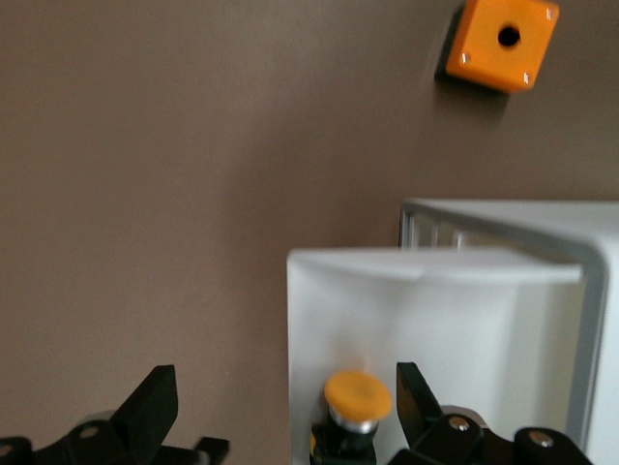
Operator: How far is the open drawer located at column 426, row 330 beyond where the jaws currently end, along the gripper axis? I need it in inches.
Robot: It's 2.3 in.
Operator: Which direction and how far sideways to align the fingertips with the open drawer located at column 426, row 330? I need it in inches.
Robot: Approximately 3.1 in right.
